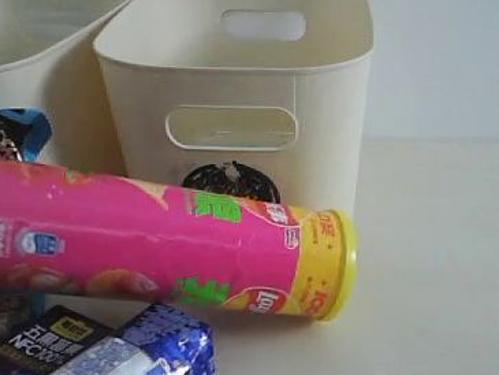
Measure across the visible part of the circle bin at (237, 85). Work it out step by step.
True size: about 15.9 cm
Edges: (104, 74), (365, 101)
Size in pixels = sqrt((365 - 104)^2 + (101 - 74)^2) = 262 px
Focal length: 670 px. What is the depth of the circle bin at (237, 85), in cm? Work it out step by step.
Depth = focal length * true size / size in pixels = 670 * 15.9 / 262 = 40.7 cm
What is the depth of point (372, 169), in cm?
60.6
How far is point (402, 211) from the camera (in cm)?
54.6
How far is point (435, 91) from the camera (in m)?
0.631
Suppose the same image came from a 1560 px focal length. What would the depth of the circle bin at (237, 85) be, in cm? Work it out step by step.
Depth = focal length * true size / size in pixels = 1560 * 15.9 / 262 = 94.7 cm
